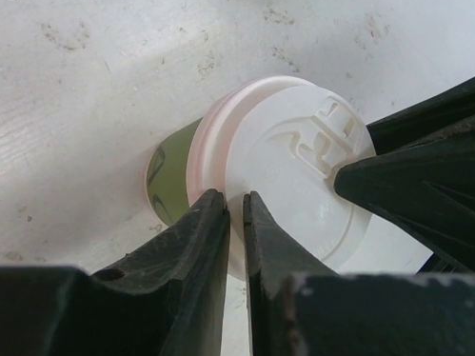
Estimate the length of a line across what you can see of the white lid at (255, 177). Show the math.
Real size: about 6.2 cm
Edges: (188, 185), (338, 169)
Apparent size = sqrt((338 - 188)^2 + (185 - 169)^2) = 151 px
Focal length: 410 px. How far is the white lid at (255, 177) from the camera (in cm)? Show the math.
Depth = focal length * real size / apparent size = 410 * 6.2 / 151 = 16.8 cm
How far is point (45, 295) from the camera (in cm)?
3.3
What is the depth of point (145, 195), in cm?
25.2
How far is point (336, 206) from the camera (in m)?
0.171
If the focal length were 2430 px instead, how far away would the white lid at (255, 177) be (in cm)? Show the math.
Depth = focal length * real size / apparent size = 2430 * 6.2 / 151 = 99.8 cm
